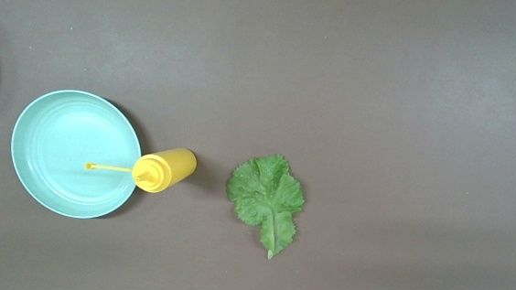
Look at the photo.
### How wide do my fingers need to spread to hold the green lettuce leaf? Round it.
about 11cm

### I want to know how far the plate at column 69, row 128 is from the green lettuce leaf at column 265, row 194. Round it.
about 33cm

